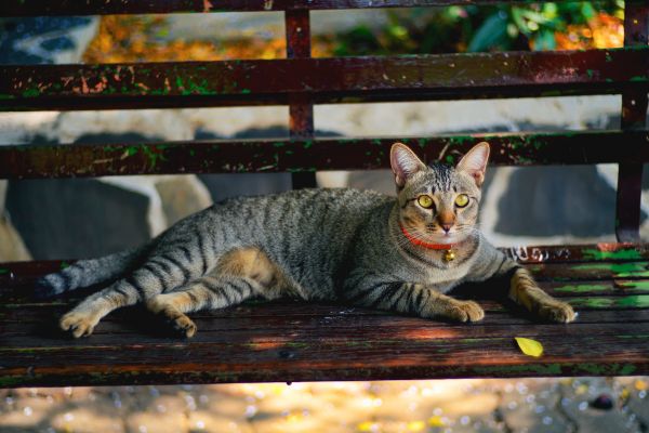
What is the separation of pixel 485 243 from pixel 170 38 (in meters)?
2.93

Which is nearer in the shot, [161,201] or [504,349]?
[504,349]

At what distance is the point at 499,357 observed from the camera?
223 cm

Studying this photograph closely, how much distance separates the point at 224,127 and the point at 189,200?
0.54 meters

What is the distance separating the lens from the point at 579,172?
438cm

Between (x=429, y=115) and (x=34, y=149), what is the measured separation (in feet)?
7.22

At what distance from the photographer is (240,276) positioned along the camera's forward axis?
9.89ft

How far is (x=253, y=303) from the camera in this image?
9.55ft

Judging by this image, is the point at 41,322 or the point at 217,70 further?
the point at 217,70

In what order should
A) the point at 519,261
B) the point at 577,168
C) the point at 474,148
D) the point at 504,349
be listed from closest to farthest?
the point at 504,349 → the point at 474,148 → the point at 519,261 → the point at 577,168

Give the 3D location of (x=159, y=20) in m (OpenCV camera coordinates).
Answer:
(-1.18, -1.41, 5.13)

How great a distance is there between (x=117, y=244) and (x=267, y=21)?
1.89 metres

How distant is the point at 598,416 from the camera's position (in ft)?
10.9

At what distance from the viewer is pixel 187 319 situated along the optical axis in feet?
8.39

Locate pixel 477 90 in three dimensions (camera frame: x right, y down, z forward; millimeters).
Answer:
(738, -607, 3451)

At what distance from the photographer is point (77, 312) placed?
258cm

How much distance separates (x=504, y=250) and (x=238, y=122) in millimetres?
1756

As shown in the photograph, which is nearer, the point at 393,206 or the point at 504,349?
the point at 504,349

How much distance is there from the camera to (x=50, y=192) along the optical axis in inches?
174

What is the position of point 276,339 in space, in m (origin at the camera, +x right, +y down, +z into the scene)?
(-0.17, 0.42, 2.46)

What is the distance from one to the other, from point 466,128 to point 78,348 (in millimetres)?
2649

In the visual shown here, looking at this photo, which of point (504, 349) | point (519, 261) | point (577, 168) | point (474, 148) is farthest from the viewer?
point (577, 168)

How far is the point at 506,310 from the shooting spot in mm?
2684
